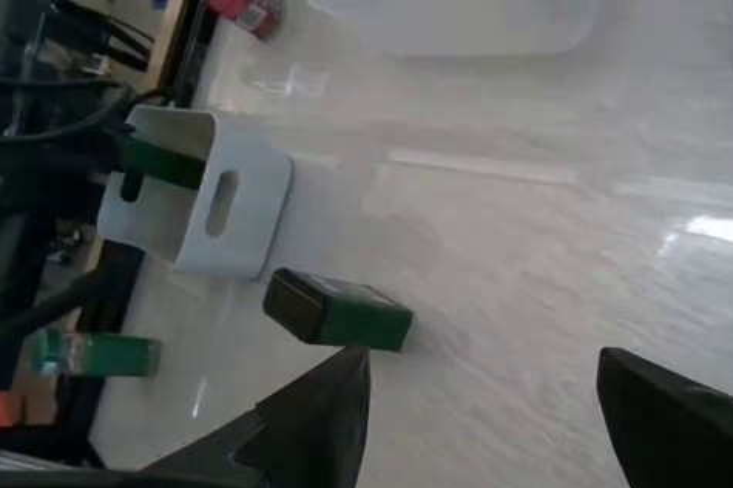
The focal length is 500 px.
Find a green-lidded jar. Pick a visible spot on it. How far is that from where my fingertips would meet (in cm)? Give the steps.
Where the fingertips would meet: pixel (487, 366), depth ≈ 10.9 cm
Green-lidded jar: pixel (73, 354), depth ≈ 50.2 cm
Ahead = object depth − fingertip depth = 50.2 − 10.9 = 39.3 cm
Right of the fingertips ≈ -38.2 cm
Down from the fingertips ≈ 5.6 cm
Total distance = √(ahead² + right² + down²) = √(39.3² + (-38.2)² + 5.6²) = 55.1 cm
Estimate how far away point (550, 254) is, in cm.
29.7
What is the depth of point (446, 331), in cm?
33.2
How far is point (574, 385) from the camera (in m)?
0.275
